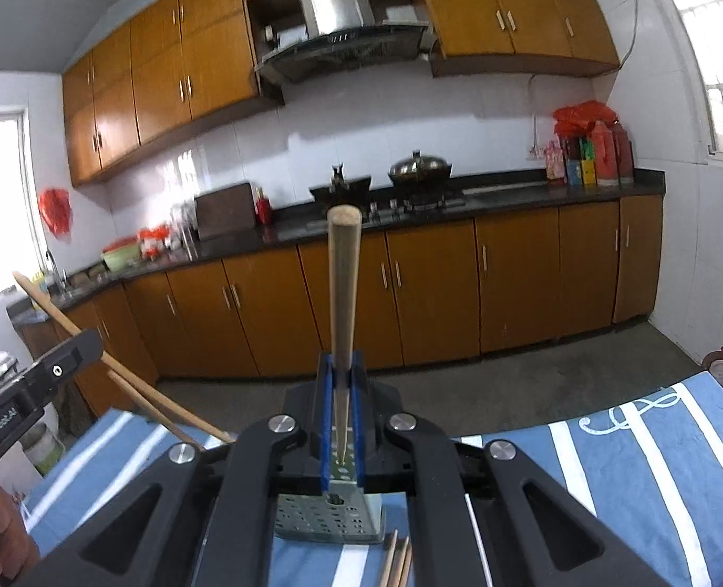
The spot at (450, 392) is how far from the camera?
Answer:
The z-distance from the camera to the spot at (450, 392) is 1.37 m.
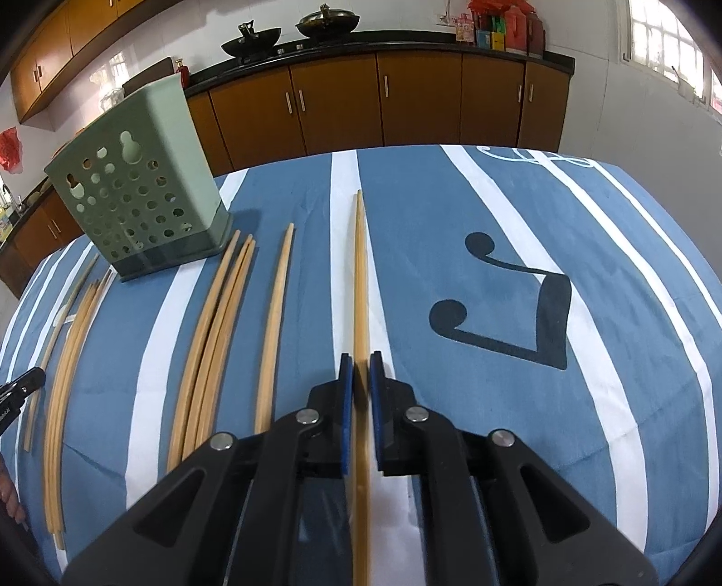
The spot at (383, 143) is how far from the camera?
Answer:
The z-distance from the camera to the spot at (383, 143) is 1.23 m.
